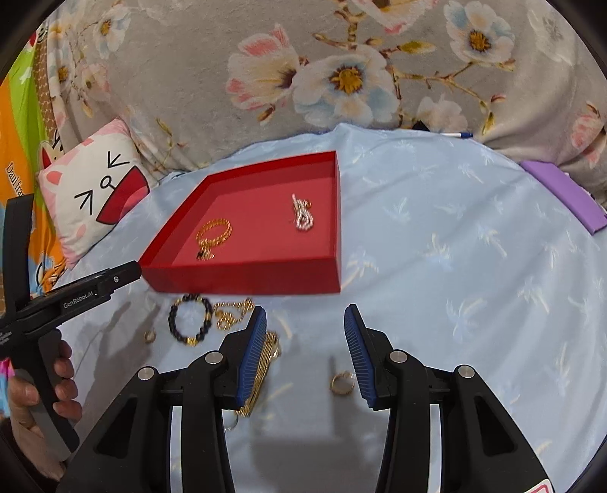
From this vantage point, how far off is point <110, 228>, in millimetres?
Roughly 472 mm
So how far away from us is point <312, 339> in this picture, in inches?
Roughly 7.3 in
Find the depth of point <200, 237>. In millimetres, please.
Roughly 333 mm
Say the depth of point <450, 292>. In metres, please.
Roughly 0.187 m
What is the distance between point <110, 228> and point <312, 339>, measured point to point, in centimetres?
Roughly 62.0 cm
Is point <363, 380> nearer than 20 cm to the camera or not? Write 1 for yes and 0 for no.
1
